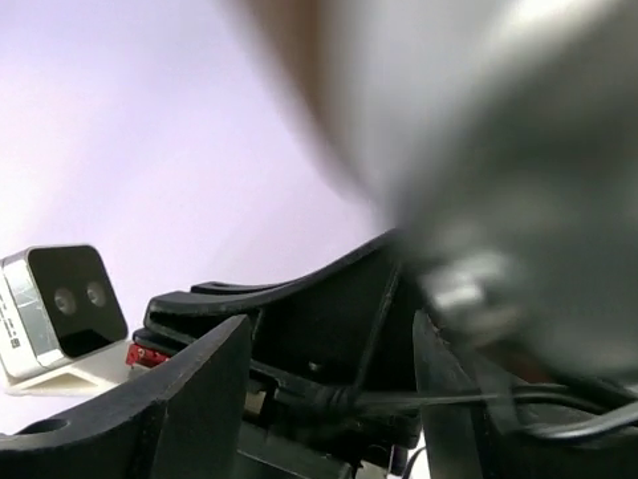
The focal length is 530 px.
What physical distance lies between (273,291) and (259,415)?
0.137 feet

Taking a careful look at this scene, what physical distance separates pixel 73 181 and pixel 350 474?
56.9cm

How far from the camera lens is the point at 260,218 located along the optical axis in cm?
65.0

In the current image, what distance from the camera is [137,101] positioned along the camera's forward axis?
62.5 cm

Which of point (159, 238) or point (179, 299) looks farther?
point (159, 238)

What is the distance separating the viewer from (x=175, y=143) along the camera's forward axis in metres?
0.63

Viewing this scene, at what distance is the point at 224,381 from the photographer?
0.386ft

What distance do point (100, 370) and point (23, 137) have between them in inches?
20.85

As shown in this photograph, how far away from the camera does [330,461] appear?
16.0 cm

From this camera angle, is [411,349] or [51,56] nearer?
[411,349]

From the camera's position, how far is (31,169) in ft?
2.03

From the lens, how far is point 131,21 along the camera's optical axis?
0.62 m

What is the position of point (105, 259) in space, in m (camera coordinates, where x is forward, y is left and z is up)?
(0.635, 0.252, -0.024)

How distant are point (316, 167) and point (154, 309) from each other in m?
0.49

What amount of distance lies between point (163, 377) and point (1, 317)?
0.12m

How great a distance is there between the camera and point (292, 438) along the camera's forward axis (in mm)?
166

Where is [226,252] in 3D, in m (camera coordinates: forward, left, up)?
(0.649, 0.113, -0.017)

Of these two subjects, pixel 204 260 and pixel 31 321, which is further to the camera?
pixel 204 260

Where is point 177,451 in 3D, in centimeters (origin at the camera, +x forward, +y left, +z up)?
(8.7, 2.4, -3.5)

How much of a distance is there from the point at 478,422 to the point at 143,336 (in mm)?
134

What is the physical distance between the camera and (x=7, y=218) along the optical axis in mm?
621
